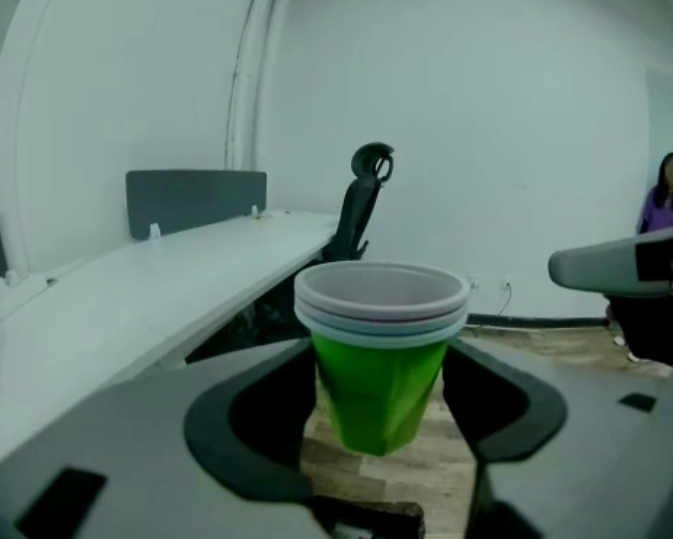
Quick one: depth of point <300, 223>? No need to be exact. It's 112 centimeters away.
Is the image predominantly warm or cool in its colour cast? Cool, with a greenish tint.
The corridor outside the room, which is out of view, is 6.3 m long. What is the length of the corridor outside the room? The corridor outside the room is 6.3 m long.
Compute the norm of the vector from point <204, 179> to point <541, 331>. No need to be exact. The distance is about 240 centimeters.
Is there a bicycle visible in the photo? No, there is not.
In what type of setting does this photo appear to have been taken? An indoor, office-like room.
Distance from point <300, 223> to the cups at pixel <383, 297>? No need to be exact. Roughly 107 centimeters.
